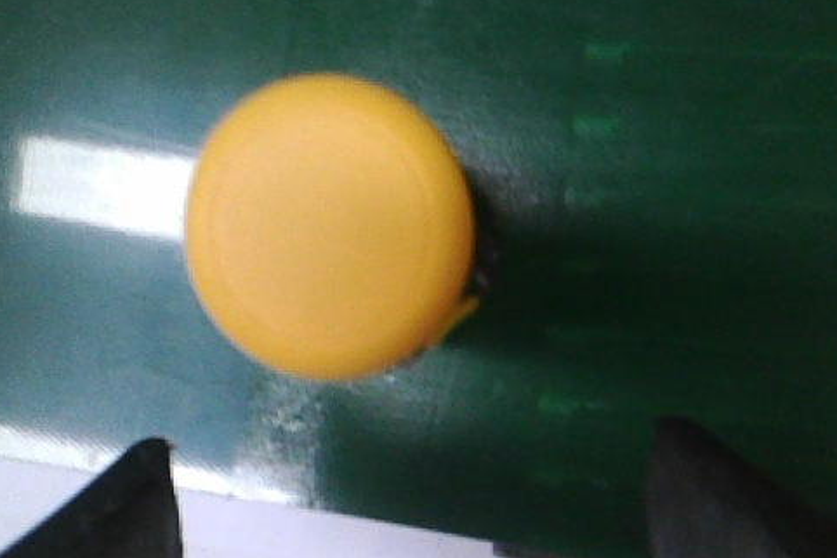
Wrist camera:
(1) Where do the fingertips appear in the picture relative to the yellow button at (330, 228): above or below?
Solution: below
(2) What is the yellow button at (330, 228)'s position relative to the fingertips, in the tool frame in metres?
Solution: left by 0.012 m, then up by 0.038 m, then back by 0.000 m
